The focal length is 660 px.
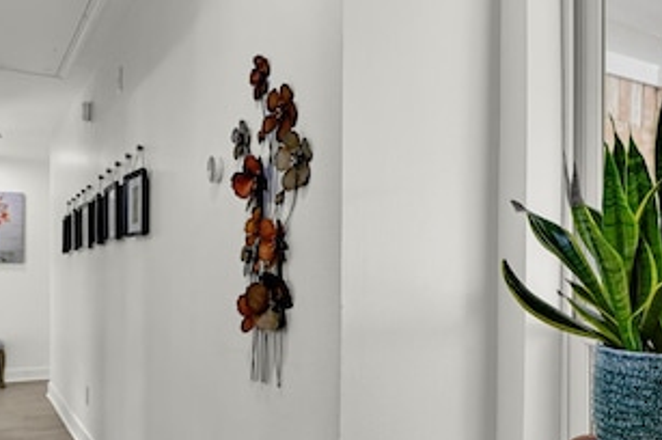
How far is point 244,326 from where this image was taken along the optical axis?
1.65m

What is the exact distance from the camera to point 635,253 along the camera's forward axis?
994 millimetres

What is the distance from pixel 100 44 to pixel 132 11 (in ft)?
1.96

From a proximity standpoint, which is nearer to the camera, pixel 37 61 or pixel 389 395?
pixel 389 395

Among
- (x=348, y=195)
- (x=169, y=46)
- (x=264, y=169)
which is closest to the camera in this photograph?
(x=348, y=195)

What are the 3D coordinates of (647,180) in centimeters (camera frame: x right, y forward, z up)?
(51, 104, 6)

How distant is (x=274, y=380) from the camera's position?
63.5 inches

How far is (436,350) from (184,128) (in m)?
1.32

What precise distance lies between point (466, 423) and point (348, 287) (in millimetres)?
455

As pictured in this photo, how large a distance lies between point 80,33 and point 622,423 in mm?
3295

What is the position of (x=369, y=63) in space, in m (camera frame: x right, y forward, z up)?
(0.08, 1.40, 0.32)

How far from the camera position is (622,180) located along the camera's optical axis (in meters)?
1.04

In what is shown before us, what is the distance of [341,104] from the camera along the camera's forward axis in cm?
138

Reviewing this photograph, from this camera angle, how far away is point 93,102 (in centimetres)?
404

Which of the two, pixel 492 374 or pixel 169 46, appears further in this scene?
pixel 169 46

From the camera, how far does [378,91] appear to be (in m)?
1.41

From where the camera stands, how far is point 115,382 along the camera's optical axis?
329 centimetres

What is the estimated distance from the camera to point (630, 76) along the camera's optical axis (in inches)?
59.4

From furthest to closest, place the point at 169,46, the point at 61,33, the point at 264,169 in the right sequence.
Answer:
the point at 61,33
the point at 169,46
the point at 264,169

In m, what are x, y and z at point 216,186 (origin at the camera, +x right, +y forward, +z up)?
(-0.34, 2.02, 0.09)

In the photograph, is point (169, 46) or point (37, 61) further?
point (37, 61)

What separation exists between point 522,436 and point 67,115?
14.6 ft

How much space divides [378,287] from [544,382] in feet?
1.51
